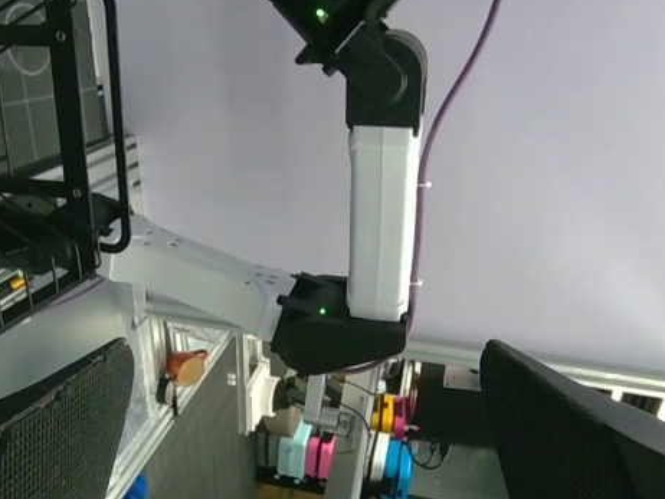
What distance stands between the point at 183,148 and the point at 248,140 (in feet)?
0.353

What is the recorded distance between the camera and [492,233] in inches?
32.53

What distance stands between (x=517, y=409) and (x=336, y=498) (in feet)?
3.167

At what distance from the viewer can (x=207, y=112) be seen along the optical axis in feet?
2.735

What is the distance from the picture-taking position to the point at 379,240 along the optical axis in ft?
1.591

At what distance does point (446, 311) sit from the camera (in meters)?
0.890

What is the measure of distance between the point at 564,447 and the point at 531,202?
748 millimetres

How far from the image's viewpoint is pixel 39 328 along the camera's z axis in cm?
69.9

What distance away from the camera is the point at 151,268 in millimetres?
554

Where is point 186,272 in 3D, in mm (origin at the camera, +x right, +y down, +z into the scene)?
(-142, 23, 546)

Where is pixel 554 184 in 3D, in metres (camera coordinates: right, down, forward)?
(0.303, -0.088, 0.781)

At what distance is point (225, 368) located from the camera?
154.8 centimetres

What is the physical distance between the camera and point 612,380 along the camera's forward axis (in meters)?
0.867

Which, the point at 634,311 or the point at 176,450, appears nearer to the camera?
the point at 634,311

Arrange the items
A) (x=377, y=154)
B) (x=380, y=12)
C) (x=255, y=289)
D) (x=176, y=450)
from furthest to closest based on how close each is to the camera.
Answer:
(x=176, y=450) → (x=255, y=289) → (x=377, y=154) → (x=380, y=12)

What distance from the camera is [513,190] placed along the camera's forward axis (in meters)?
0.796

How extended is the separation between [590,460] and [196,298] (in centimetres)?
49.3

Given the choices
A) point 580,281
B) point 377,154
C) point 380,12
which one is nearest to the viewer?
point 380,12

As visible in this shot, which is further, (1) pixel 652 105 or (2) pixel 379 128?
(1) pixel 652 105

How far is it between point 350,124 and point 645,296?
598mm

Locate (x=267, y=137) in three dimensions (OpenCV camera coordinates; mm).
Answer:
(-96, -163, 830)

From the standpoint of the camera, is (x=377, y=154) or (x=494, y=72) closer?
(x=377, y=154)

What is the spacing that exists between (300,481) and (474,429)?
4.827m
